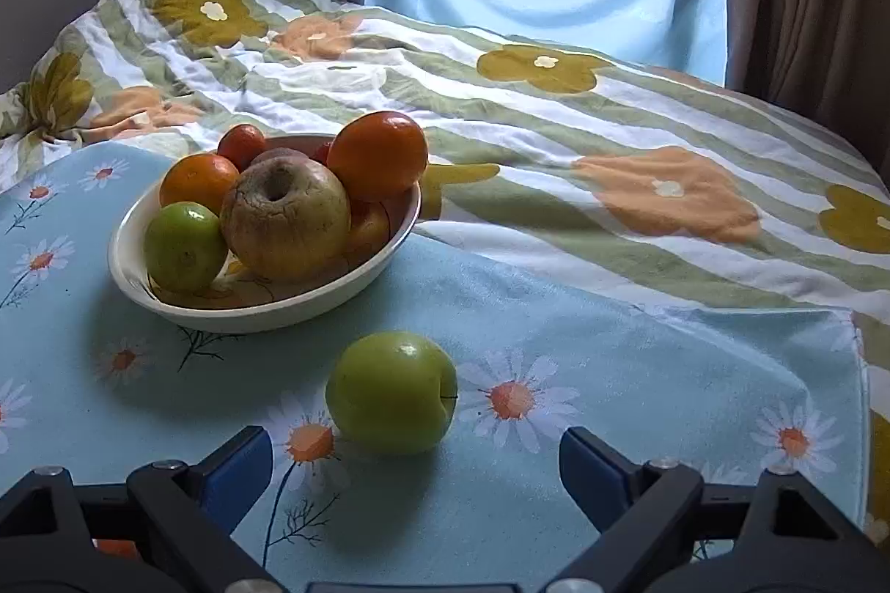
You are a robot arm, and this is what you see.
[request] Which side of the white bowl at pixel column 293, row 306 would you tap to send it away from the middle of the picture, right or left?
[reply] right
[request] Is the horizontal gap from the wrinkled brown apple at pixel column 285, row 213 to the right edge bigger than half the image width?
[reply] yes
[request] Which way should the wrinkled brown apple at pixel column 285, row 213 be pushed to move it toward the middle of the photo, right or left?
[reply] right
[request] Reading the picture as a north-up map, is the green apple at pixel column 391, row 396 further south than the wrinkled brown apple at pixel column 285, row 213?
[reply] yes
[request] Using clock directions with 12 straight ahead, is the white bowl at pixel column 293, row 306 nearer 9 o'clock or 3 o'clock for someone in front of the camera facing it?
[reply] 3 o'clock
